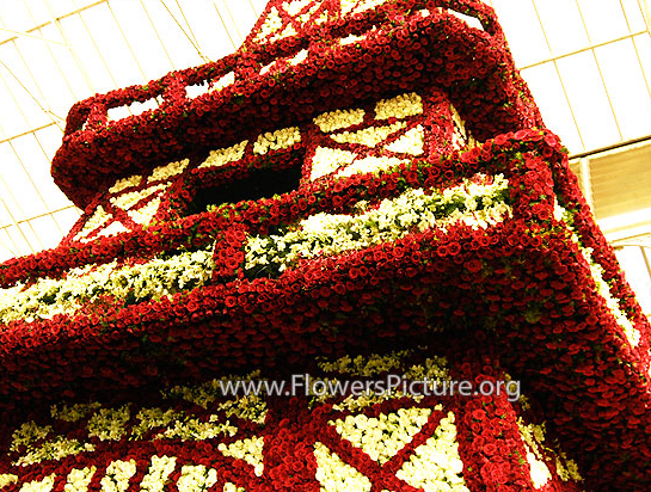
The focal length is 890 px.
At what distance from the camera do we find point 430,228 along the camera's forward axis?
8.85 meters

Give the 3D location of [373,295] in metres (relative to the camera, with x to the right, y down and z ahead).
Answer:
(0.47, 0.49, 8.89)

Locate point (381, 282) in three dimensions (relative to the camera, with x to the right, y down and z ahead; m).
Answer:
(0.54, 0.35, 8.77)

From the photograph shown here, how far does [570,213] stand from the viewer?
9420 millimetres

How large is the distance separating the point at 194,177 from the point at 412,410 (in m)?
6.27

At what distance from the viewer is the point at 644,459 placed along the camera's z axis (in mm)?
10429

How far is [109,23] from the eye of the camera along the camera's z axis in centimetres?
2997

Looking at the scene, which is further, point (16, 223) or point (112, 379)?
point (16, 223)

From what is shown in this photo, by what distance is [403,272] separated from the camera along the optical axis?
8.68 meters

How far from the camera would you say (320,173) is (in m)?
12.9

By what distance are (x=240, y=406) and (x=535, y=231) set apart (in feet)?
12.3

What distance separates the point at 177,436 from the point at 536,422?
3.96m

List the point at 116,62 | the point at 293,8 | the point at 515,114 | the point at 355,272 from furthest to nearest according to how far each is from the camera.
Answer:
the point at 116,62 > the point at 293,8 > the point at 515,114 > the point at 355,272

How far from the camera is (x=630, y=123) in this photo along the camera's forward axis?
2981cm

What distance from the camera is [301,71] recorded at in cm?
1344

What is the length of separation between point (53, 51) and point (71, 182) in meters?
17.2

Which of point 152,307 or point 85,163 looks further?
point 85,163

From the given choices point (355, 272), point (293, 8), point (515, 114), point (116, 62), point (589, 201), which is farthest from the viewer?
point (116, 62)

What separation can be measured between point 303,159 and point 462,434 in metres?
5.79

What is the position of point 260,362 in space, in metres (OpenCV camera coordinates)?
(-0.72, 1.28, 9.82)

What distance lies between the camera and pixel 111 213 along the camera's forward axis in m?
14.2

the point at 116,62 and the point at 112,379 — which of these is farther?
the point at 116,62

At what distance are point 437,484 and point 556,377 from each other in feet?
6.16
